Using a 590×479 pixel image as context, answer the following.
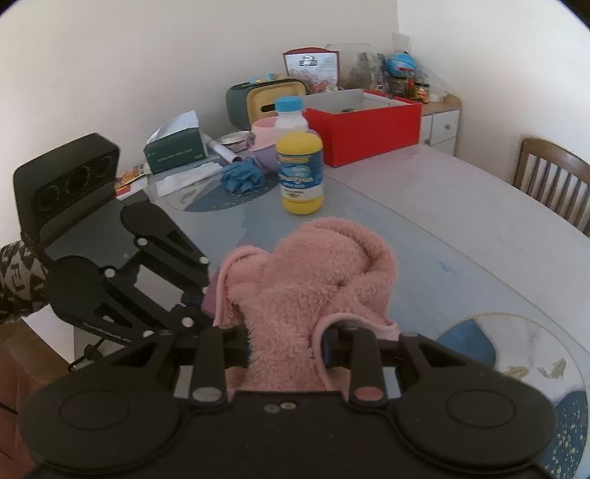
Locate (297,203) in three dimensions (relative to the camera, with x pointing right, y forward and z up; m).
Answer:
(0.011, 0.383, 0.066)

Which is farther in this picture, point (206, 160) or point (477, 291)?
point (206, 160)

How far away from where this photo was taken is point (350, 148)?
19.99 inches

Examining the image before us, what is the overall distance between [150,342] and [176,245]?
0.422ft

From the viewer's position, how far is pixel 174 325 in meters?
0.158

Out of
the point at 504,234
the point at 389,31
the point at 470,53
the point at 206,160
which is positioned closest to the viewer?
the point at 504,234

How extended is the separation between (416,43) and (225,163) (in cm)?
112.8

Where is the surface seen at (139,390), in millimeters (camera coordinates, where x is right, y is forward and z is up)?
(-36, 53, -34)

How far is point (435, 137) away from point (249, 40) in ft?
2.520

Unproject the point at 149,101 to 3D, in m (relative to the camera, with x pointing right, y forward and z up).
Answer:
(-0.386, 0.603, 0.411)

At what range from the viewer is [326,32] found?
76.9 cm

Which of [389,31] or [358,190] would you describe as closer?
[358,190]

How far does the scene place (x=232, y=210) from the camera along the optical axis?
0.436 m

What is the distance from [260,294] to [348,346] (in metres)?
0.046

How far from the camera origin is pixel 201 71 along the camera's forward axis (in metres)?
0.638

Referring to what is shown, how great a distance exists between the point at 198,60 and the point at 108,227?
2.279 ft

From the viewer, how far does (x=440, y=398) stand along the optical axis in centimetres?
4.8

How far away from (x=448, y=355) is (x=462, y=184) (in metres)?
0.496

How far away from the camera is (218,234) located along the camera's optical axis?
1.286ft

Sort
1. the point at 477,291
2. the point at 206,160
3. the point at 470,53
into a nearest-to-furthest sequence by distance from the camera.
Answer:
the point at 477,291, the point at 206,160, the point at 470,53

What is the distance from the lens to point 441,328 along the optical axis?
0.240 metres

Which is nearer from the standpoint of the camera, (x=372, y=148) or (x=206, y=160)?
(x=372, y=148)

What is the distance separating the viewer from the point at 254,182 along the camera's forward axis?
0.479 metres
